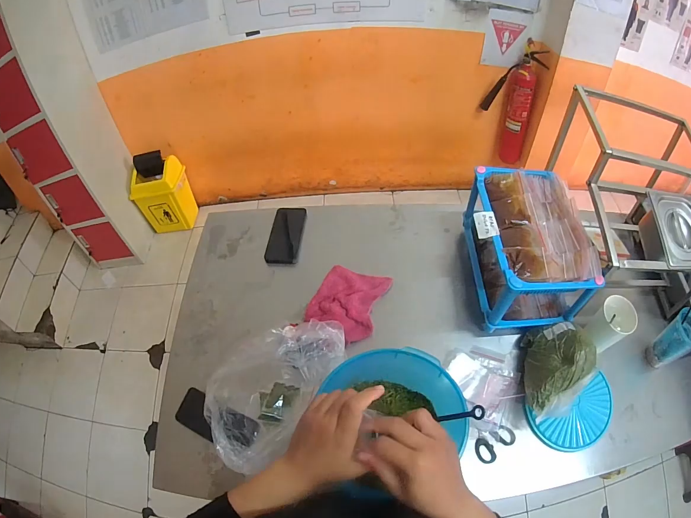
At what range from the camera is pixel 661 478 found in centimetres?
93.7

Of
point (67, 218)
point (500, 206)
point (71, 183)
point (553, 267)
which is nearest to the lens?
point (553, 267)

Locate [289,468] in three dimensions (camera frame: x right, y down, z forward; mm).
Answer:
(-63, 226, 342)

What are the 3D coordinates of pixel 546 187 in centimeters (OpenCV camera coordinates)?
(42.0, -15.7, 66.9)

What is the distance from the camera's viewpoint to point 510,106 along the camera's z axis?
1.504 metres

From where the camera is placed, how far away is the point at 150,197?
174.8 centimetres

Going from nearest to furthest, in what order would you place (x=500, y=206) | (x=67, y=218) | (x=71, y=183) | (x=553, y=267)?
(x=553, y=267) → (x=500, y=206) → (x=71, y=183) → (x=67, y=218)

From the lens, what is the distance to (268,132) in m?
1.717

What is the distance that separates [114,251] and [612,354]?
2248mm

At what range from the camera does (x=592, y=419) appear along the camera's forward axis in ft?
1.749

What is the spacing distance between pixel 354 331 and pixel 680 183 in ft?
10.459

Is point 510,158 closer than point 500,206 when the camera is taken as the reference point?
No

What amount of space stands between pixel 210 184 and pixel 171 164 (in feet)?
0.953

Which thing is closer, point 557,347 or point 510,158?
point 557,347

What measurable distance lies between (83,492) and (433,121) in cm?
249.6

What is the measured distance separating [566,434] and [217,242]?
2.923 ft

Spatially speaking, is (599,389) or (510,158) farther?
(510,158)

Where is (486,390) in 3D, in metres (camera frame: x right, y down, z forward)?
(0.258, 0.241, 0.600)

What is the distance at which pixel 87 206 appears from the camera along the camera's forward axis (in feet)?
4.909

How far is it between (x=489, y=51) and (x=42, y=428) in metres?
2.901

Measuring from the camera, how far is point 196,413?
617mm

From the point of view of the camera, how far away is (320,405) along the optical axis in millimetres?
360

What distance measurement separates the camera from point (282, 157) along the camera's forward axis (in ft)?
6.109
